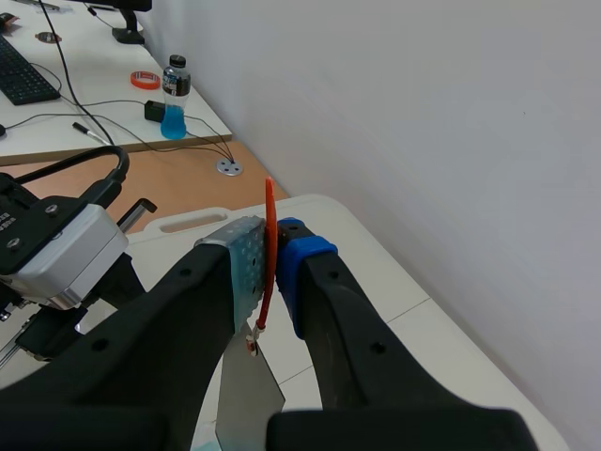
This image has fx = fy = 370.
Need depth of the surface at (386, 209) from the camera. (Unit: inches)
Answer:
Its depth is about 29.8 in.
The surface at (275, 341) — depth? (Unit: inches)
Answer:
I'd say 17.6 in.
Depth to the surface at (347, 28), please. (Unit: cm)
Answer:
The surface at (347, 28) sits about 72.0 cm away.
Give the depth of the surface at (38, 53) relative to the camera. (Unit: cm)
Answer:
Roughly 115.5 cm.
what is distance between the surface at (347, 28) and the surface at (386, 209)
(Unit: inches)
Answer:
Straight line: 14.4 in.
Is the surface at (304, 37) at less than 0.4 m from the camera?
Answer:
no
